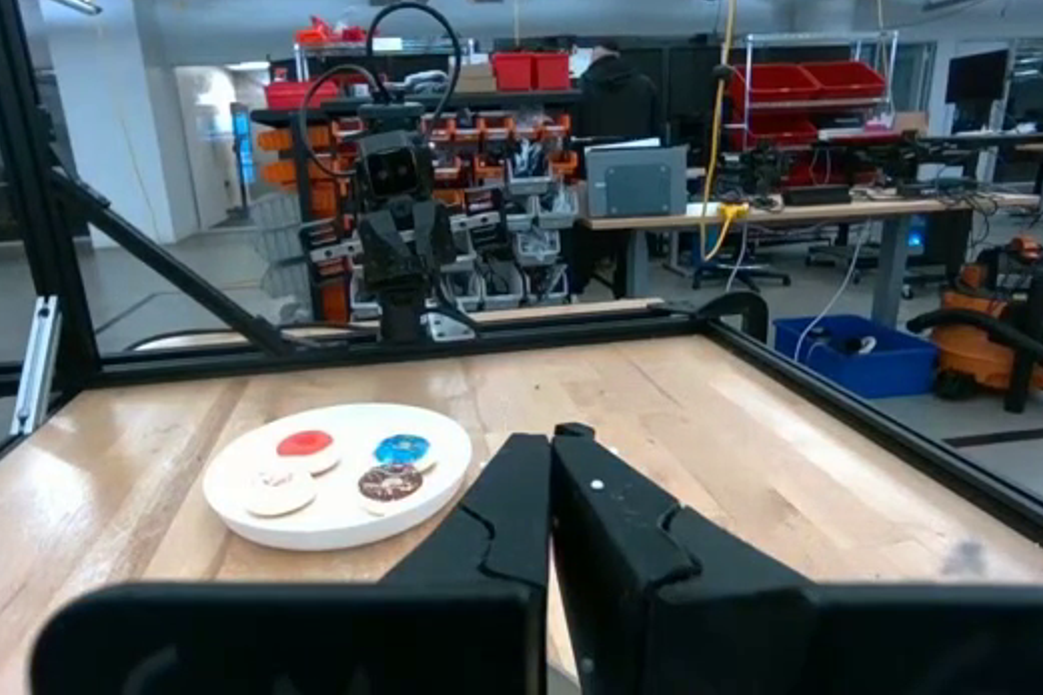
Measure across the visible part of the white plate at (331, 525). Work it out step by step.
Physical span ≈ 18.7 cm
Opposite edges: (204, 493), (469, 460)
Span in the image = sqrt((469 - 204)^2 + (493 - 460)^2) = 267 px
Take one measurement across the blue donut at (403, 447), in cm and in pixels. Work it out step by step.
Physical span ≈ 3.9 cm
Opposite edges: (377, 449), (427, 449)
Span in the image = 427 - 377 = 50 px
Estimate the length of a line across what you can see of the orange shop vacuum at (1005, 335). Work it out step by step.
Physical span ≈ 55.2 cm
Opposite edges: (982, 253), (1024, 402)
Span in the image = sqrt((1024 - 982)^2 + (402 - 253)^2) = 155 px
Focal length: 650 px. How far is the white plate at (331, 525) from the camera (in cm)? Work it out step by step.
Distance from the camera = focal length * physical span / span in the image = 650 * 18.7 / 267 = 45.5 cm
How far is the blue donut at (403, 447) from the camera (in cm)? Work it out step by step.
Distance from the camera = focal length * physical span / span in the image = 650 * 3.9 / 50 = 50.7 cm
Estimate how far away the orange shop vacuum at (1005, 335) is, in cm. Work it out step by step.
Distance from the camera = focal length * physical span / span in the image = 650 * 55.2 / 155 = 231.5 cm
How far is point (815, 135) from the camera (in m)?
3.544
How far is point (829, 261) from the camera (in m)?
3.870
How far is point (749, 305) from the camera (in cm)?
79.8
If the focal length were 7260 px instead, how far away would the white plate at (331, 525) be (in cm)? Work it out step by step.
Distance from the camera = focal length * physical span / span in the image = 7260 * 18.7 / 267 = 508.5 cm
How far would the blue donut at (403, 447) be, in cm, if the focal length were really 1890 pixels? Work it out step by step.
Distance from the camera = focal length * physical span / span in the image = 1890 * 3.9 / 50 = 147.4 cm
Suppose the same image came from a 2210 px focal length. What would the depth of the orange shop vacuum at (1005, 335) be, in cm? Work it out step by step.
Distance from the camera = focal length * physical span / span in the image = 2210 * 55.2 / 155 = 787.0 cm
